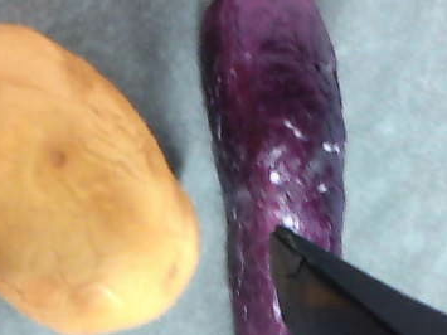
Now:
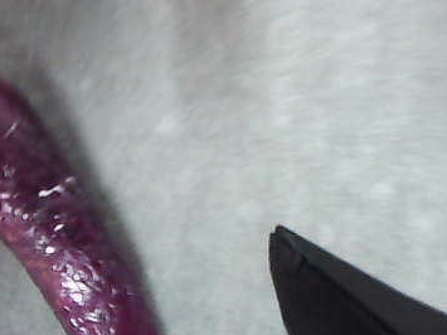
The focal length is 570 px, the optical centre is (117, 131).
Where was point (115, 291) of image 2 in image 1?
hidden
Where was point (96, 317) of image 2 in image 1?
hidden
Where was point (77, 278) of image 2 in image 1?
hidden
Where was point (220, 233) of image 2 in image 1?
[384, 255]
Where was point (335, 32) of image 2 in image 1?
out of view
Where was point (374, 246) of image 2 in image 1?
out of view
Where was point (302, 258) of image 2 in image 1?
on the gripper
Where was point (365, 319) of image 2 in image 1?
on the gripper
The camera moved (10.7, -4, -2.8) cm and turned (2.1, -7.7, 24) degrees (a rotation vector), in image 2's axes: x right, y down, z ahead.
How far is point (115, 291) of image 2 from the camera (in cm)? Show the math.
In image 1: hidden, so can't triangulate
Estimated depth: about 20.0 cm
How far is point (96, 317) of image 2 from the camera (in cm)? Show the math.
In image 1: hidden, so can't triangulate
Estimated depth: about 19.8 cm
